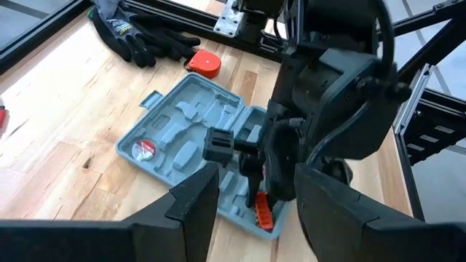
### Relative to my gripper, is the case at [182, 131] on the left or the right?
Left

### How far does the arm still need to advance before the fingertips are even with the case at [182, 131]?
About 26.7 centimetres

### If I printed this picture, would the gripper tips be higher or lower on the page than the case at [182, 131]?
Lower

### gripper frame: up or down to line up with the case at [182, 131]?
Down

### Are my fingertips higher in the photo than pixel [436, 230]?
Yes

